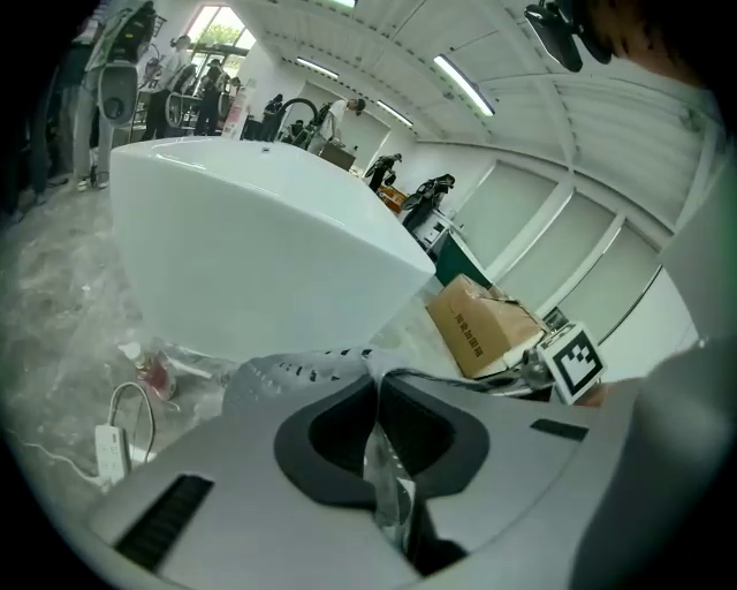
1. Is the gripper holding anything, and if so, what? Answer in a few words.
Nothing clearly visible
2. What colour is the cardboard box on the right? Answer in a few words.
Light brown
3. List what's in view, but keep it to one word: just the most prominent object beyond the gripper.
Bathtub
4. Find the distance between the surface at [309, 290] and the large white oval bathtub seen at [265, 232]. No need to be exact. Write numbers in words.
six inches
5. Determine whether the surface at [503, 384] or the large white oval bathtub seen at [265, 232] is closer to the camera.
the surface at [503, 384]
